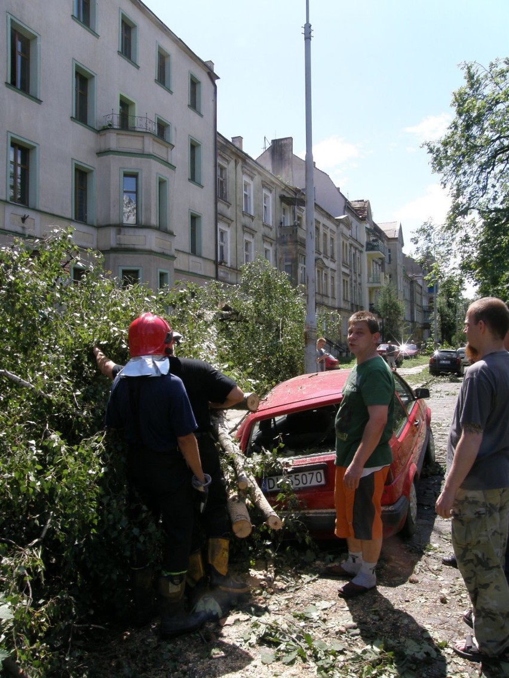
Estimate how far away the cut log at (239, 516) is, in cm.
390.4
